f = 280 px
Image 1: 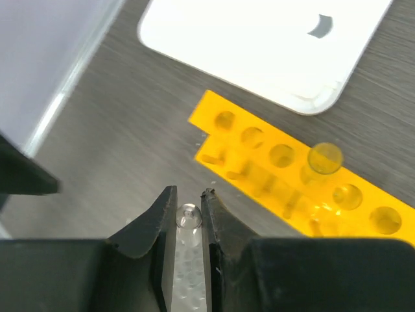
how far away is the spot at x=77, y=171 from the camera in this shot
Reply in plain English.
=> The distance from the camera to the spot at x=77, y=171 is 43.8 cm.
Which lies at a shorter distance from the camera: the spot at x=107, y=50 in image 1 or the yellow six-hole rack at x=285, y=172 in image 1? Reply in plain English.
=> Of the spot at x=107, y=50 in image 1 and the yellow six-hole rack at x=285, y=172 in image 1, the shallower in depth is the yellow six-hole rack at x=285, y=172 in image 1.
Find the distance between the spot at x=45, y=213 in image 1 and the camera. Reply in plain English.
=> The photo places the spot at x=45, y=213 in image 1 at a depth of 44.8 cm.
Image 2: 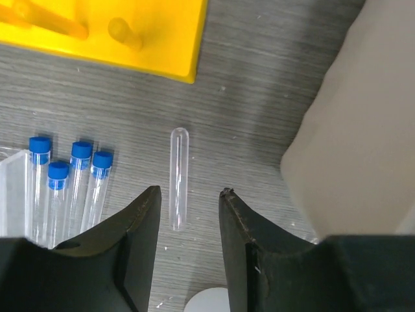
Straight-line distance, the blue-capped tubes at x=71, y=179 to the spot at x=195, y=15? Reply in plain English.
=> The blue-capped tubes at x=71, y=179 and the spot at x=195, y=15 sit about 13.8 cm from each other.
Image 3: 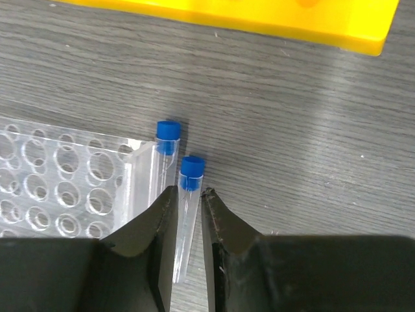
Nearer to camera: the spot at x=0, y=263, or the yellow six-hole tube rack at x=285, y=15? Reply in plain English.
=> Of the spot at x=0, y=263 and the yellow six-hole tube rack at x=285, y=15, the shallower in depth is the spot at x=0, y=263.
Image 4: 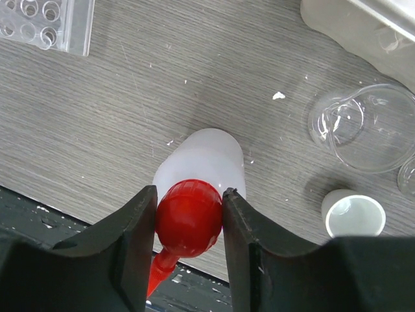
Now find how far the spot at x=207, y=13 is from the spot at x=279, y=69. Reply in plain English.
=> Measured in 3D, the distance from the spot at x=279, y=69 to the spot at x=207, y=13 is 7.8 cm.
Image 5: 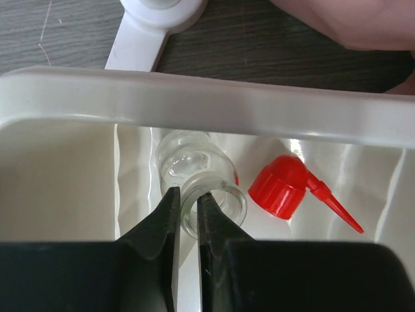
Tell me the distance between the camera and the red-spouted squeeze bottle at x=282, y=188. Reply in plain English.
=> The z-distance from the camera to the red-spouted squeeze bottle at x=282, y=188 is 18.2 cm.
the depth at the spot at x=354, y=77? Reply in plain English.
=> The camera sees the spot at x=354, y=77 at a depth of 20.5 cm.
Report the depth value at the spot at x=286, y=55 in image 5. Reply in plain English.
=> The camera's distance to the spot at x=286, y=55 in image 5 comes out to 20.1 cm.
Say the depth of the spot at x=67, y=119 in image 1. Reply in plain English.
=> Looking through the camera, the spot at x=67, y=119 in image 1 is about 45.7 cm away.
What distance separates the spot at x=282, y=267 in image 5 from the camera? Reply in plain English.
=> The z-distance from the camera to the spot at x=282, y=267 in image 5 is 3.2 cm.
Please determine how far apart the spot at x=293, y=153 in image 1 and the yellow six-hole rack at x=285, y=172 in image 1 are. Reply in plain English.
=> In the real scene, the spot at x=293, y=153 in image 1 and the yellow six-hole rack at x=285, y=172 in image 1 are separated by 1.8 cm, point to point.
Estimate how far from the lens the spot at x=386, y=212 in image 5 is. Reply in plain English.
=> Measured from the camera, the spot at x=386, y=212 in image 5 is 19.1 cm away.
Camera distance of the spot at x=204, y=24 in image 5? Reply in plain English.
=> Looking through the camera, the spot at x=204, y=24 in image 5 is about 19.5 cm away.
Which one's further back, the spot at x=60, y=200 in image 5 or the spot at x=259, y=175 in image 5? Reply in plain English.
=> Of the spot at x=60, y=200 in image 5 and the spot at x=259, y=175 in image 5, the more distant from the viewpoint is the spot at x=259, y=175 in image 5.
